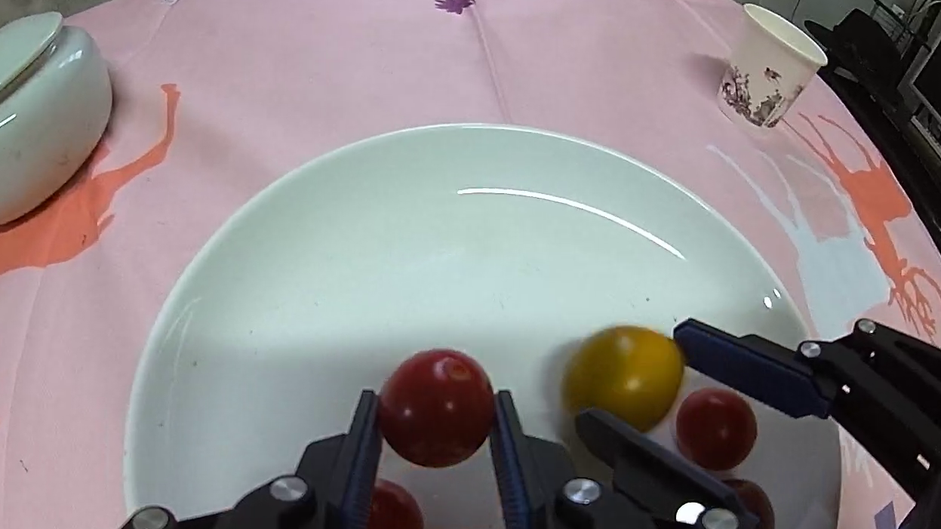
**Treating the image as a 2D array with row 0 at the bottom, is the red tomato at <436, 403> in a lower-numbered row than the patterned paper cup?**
yes

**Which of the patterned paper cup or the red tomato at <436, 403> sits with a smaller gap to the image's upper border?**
the patterned paper cup

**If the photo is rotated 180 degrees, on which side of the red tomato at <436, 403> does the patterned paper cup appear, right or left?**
left

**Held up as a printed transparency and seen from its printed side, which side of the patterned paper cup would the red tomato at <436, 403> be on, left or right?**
left

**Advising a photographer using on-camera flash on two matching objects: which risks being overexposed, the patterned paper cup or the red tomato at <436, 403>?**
the red tomato

